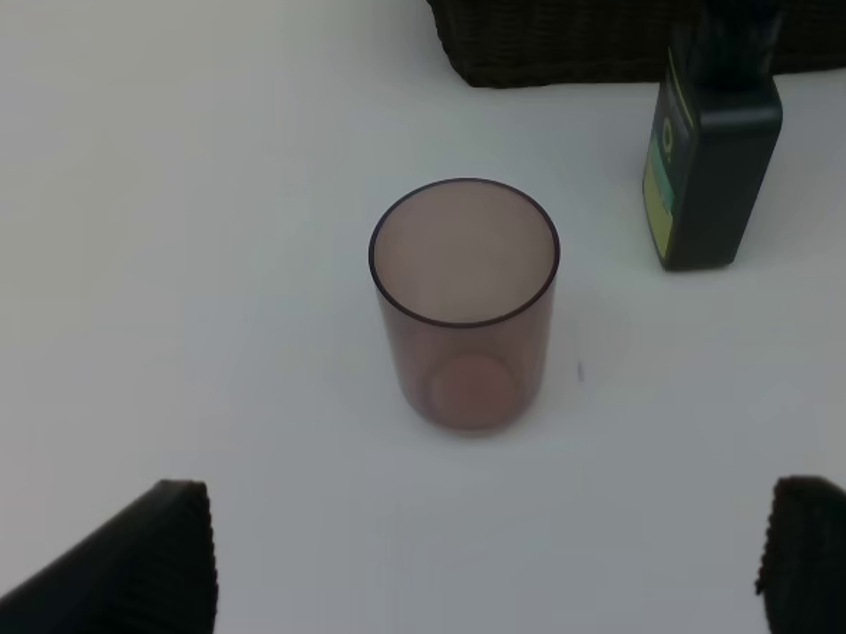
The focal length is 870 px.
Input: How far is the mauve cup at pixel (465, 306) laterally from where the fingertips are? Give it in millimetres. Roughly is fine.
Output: Maybe 3 millimetres left.
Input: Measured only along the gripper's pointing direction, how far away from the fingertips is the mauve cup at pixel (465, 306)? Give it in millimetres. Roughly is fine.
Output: 247 millimetres ahead.
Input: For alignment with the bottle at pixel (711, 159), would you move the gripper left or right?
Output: Right, no doubt.
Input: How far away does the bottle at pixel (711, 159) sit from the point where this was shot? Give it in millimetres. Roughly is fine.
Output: The depth is 353 millimetres.
